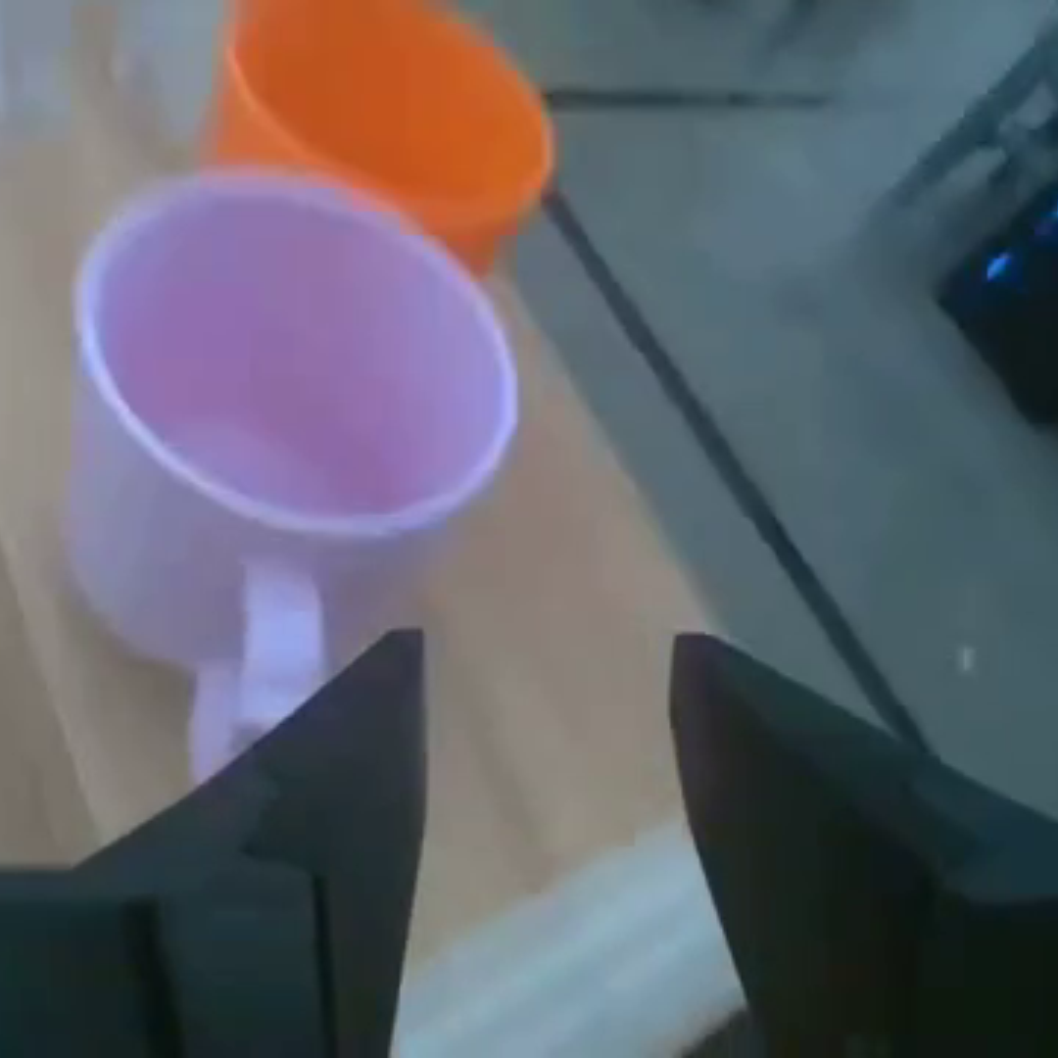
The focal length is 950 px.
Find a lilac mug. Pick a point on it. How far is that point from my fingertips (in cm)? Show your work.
Where the fingertips would meet: at (539, 690), depth ~ 10.9 cm
Lilac mug: at (277, 412), depth ~ 23.8 cm
Ahead = object depth - fingertip depth = 23.8 - 10.9 = 12.9 cm
Right of the fingertips ~ -5.3 cm
Down from the fingertips ~ -4.7 cm
Total distance = sqrt(ahead**2 + right**2 + down**2) = sqrt(12.9**2 + (-5.3)**2 + (-4.7)**2) = 14.7 cm
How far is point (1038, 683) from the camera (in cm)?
186.9
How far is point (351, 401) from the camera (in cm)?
23.3
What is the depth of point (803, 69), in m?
2.88
